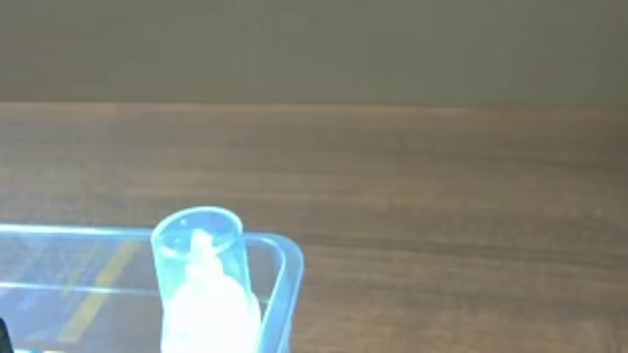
Input: distance from camera to the spot at (598, 121)?
Output: About 22.3 inches
Input: What's the distance between the spot at (366, 41) and the spot at (207, 107)?
Output: About 7.1 inches
Input: is the spot at (576, 239) behind the spot at (279, 191) depth-wise
Output: No
